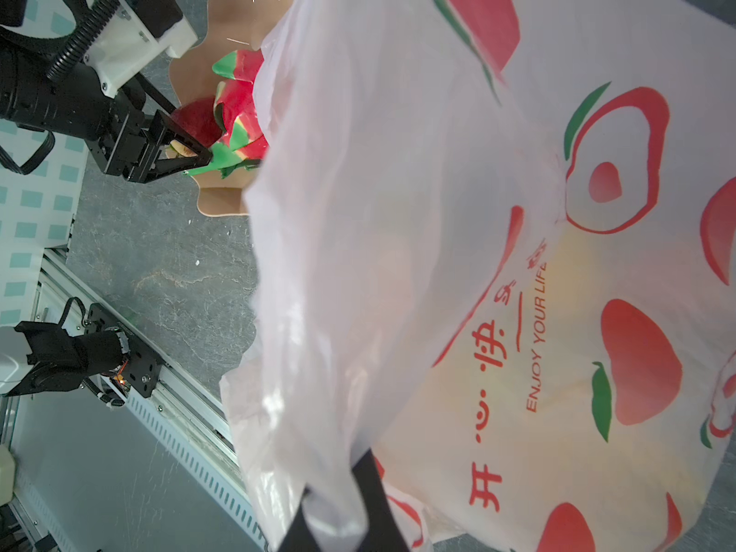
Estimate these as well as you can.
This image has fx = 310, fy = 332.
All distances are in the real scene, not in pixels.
The straight-line distance between the point at (111,64) and the point at (41,308) is 661 millimetres.
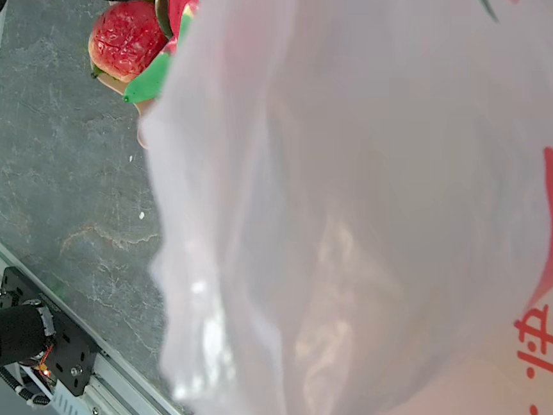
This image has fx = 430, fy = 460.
The straight-line distance between the point at (87,335) and the point at (74,201) is 151 millimetres.
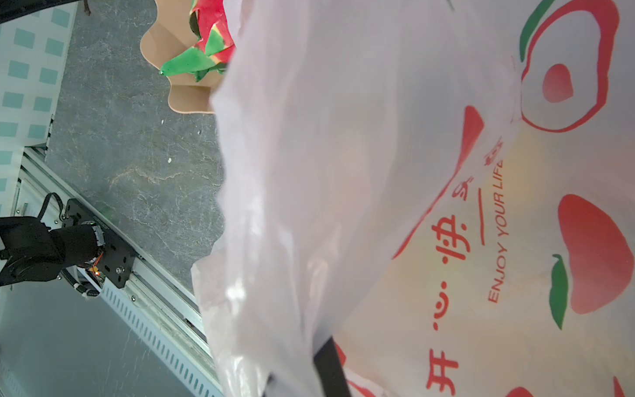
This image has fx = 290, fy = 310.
The straight-line distance between the point at (112,18) and the point at (76,199) is 324 millimetres.
